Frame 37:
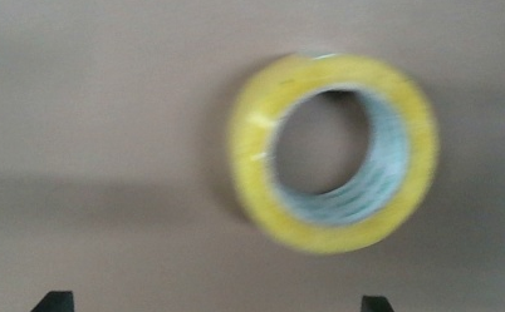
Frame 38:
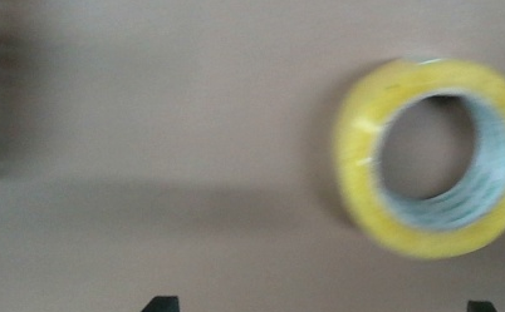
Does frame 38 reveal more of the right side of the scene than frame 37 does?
No
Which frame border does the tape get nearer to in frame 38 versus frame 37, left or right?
Right
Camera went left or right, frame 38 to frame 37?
Right
